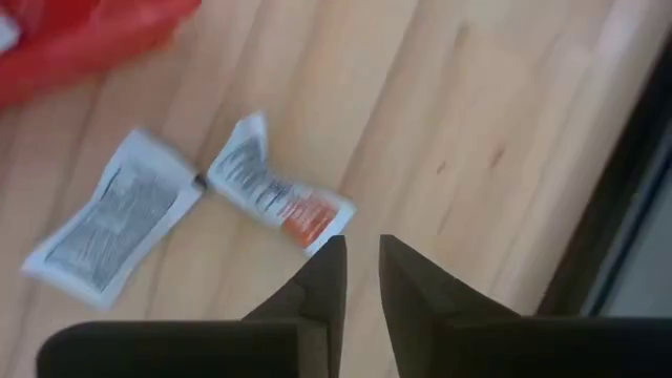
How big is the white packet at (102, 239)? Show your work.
Real size ≈ 6.4 cm
Endpoints: (62, 289), (174, 152)
Apparent size = √((174 - 62)² + (289 - 152)²) = 177 px
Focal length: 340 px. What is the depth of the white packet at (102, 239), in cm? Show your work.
Distance = focal length × real size / apparent size = 340 × 6.4 / 177 = 12.3 cm
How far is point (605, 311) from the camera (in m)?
0.169
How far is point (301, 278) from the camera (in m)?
0.073
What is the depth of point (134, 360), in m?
0.035
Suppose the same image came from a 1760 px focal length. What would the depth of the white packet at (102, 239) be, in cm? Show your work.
Distance = focal length × real size / apparent size = 1760 × 6.4 / 177 = 63.6 cm
